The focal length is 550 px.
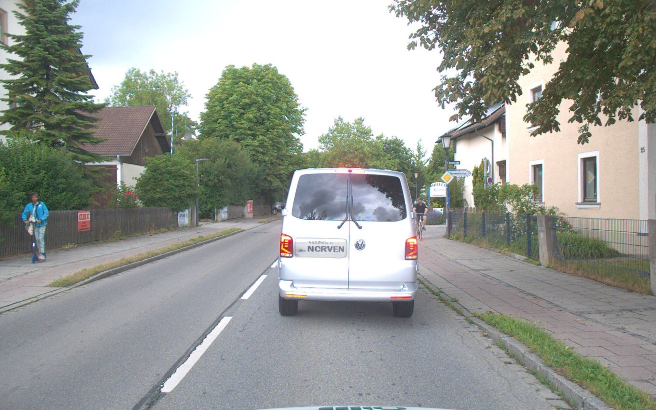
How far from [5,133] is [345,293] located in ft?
51.3

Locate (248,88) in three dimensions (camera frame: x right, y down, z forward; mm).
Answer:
(-8240, -10423, 53277)

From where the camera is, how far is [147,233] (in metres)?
23.4

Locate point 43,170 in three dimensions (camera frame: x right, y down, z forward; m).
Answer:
(-8.61, -0.88, 16.37)

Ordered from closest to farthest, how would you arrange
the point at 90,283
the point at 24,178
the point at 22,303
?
the point at 22,303
the point at 90,283
the point at 24,178

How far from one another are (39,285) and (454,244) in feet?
44.6

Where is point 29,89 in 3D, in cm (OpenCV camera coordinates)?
(-999, -353, 1813)

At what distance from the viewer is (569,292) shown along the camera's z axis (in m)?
9.11

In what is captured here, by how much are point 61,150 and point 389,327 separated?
17187mm

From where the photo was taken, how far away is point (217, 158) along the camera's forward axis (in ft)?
128

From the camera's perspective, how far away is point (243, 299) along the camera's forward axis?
8890mm

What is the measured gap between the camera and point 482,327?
22.9 ft

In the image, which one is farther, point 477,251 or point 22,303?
point 477,251

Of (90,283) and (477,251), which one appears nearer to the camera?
(90,283)

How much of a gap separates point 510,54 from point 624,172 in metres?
10.3

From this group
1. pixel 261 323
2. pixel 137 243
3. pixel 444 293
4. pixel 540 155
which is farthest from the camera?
pixel 540 155

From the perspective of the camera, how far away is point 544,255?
12.9 metres

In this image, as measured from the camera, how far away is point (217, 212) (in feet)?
130

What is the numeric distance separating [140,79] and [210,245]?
3489cm

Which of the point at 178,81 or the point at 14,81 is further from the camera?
the point at 178,81

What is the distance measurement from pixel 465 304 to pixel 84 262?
30.5 feet

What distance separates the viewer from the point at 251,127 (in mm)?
51931

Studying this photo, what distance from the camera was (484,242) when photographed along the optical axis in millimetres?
18060
